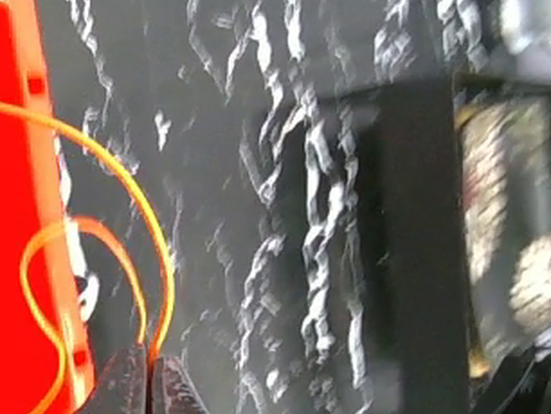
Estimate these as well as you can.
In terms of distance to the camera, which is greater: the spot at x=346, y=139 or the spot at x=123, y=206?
the spot at x=346, y=139
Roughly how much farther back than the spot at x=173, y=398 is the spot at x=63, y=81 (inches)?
8.3 inches
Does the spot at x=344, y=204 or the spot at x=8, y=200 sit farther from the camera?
the spot at x=344, y=204
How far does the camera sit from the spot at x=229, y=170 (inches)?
15.8 inches
